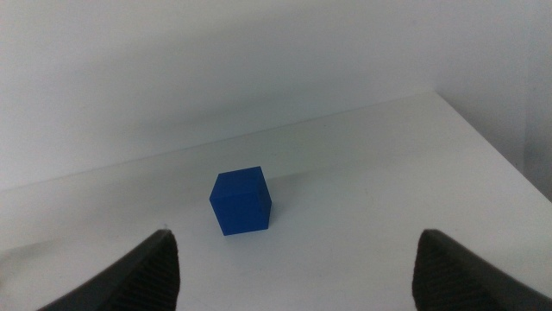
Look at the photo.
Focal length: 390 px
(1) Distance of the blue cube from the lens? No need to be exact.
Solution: 40 cm
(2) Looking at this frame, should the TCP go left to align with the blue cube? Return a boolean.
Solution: true
